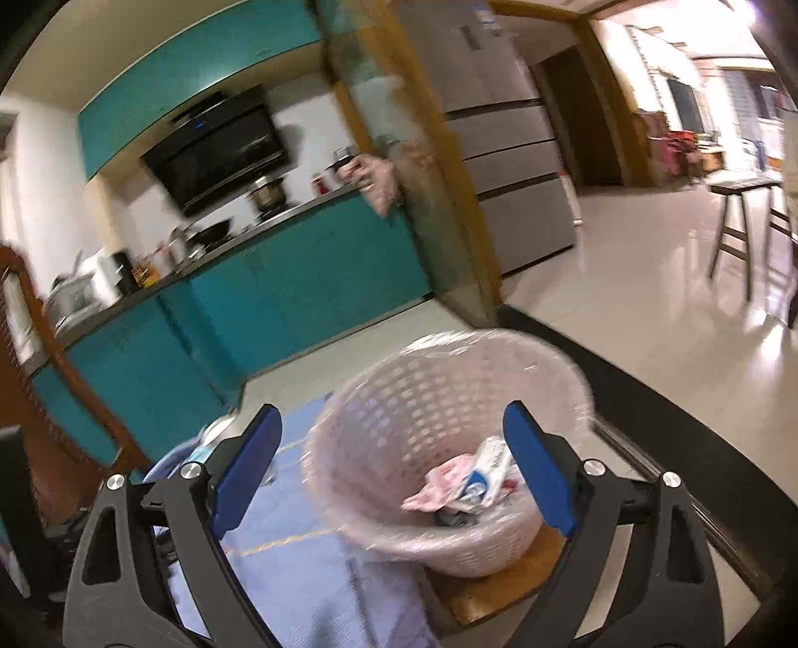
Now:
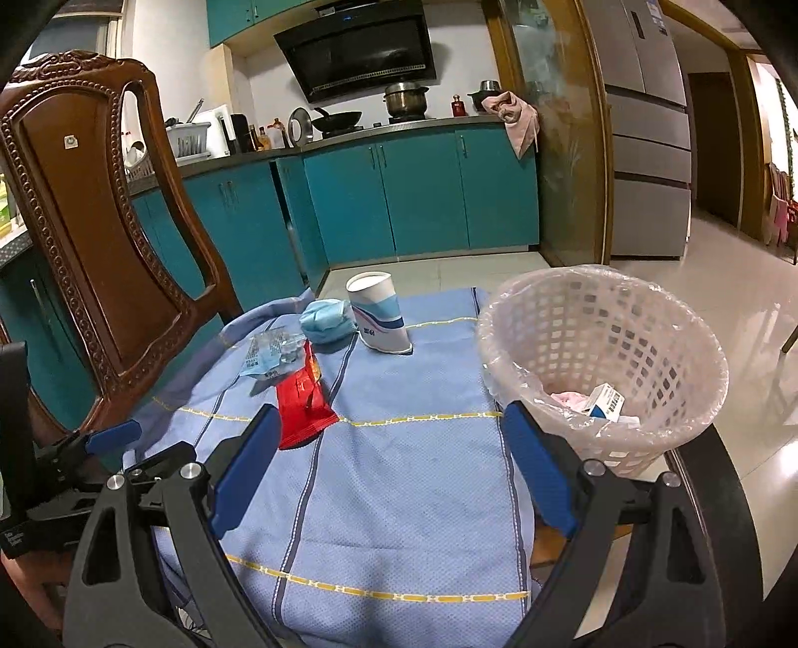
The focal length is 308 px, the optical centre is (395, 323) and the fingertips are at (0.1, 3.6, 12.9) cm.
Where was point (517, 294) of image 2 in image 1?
[348, 402]
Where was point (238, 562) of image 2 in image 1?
out of view
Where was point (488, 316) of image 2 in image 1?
[311, 446]
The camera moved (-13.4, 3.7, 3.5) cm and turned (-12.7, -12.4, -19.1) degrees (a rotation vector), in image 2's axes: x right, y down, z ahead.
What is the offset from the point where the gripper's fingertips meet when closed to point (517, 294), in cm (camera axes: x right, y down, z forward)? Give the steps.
Match in image 1: (348, 402)
Lens distortion: too large to triangulate
Estimated depth ≈ 32.8 cm
Right of the camera ≈ 13.9 cm
Down from the camera ≈ -3.3 cm
From the fingertips = (right, down, depth) - fingertips = (13.9, -3.3, 32.8) - (0.1, 3.6, 12.9) = (13.8, -6.9, 19.9) cm
Would closing now pinch that exact spot? no
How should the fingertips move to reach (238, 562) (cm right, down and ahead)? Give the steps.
Match in image 1: out of view, so can't triangulate
Estimated depth ≈ 15.9 cm
Right of the camera ≈ -12.0 cm
Down from the camera ≈ 18.4 cm
From the fingertips = (right, down, depth) - fingertips = (-12.0, 18.4, 15.9) - (0.1, 3.6, 12.9) = (-12.1, 14.8, 3.0) cm
Would closing now pinch that exact spot? no
